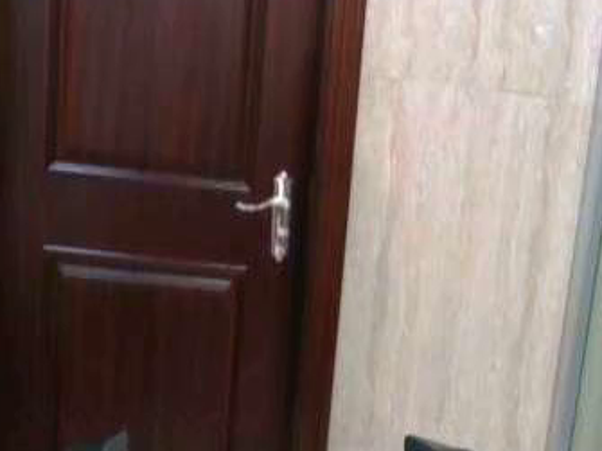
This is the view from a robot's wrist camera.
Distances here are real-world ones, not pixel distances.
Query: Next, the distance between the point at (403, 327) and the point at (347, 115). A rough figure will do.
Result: ~35 cm
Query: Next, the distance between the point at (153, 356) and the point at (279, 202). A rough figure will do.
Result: ~37 cm
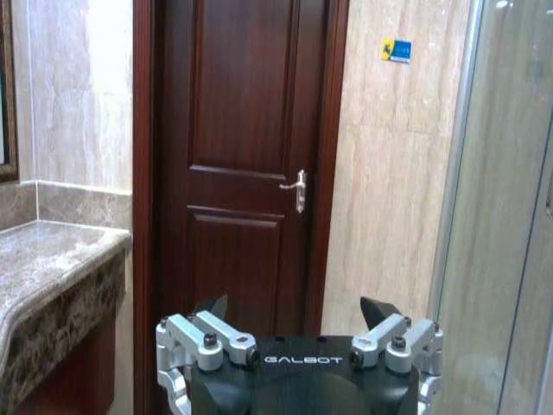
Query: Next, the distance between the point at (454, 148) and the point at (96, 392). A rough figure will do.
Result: ~163 cm
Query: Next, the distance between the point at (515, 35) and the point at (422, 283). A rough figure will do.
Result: ~78 cm
